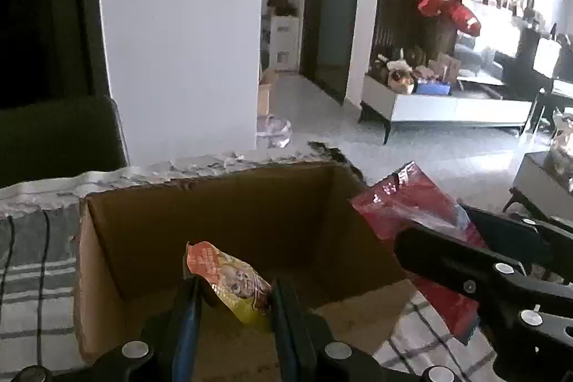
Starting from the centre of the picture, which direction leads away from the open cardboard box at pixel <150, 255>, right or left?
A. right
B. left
A
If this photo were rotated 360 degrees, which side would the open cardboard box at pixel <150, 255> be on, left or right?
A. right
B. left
B
